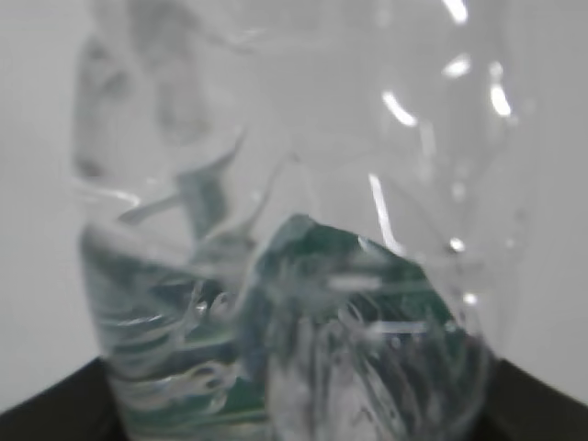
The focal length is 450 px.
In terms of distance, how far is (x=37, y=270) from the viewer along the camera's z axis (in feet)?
0.961

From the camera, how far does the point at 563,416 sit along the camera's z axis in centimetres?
6.4

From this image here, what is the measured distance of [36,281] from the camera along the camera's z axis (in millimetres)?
292

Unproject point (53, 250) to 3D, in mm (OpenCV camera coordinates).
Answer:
(-159, 31, 298)

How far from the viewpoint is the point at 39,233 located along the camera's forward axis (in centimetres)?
29.6

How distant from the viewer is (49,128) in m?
0.300

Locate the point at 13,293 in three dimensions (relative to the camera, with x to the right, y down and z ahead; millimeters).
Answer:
(-176, 56, 283)

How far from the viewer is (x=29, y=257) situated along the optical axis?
292 mm

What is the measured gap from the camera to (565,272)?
29.1 cm

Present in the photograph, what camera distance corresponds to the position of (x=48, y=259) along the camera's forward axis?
296 millimetres

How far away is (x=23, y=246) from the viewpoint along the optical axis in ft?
0.957

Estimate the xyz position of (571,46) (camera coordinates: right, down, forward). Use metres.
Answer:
(0.175, -0.100, 0.289)

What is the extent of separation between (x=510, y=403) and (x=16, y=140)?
0.316 metres
